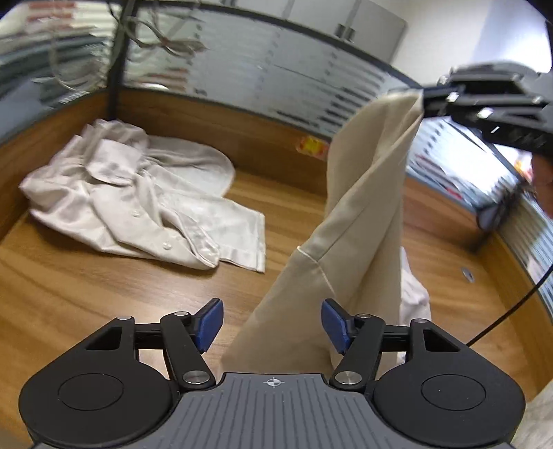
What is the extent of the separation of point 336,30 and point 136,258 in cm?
199.3

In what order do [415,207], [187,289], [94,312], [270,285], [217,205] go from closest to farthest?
[94,312] → [187,289] → [270,285] → [217,205] → [415,207]

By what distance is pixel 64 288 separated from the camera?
0.712ft

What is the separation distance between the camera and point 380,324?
9.3 cm

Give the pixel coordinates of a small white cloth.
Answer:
(415,294)

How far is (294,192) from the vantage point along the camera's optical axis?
566 mm

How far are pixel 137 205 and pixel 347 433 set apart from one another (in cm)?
38.0

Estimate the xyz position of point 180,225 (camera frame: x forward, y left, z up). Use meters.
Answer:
(0.342, 0.133, 0.012)

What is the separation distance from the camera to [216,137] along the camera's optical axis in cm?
51.9

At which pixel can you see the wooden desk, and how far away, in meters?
[86, 294], 0.227 meters

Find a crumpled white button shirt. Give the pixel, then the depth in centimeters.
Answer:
(138, 200), 34.4 centimeters

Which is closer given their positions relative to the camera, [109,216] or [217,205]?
[109,216]

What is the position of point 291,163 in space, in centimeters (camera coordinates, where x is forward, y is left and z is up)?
(56.2, -3.6, 15.6)

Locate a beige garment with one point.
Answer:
(366, 207)

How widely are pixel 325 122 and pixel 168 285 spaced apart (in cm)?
44.4

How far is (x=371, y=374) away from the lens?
0.06 metres

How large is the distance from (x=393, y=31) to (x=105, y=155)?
213.6 cm

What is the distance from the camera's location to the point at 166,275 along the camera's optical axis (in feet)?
0.96

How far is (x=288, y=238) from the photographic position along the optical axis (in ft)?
1.42

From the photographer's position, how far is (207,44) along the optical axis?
0.39 meters

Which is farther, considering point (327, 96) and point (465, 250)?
point (465, 250)
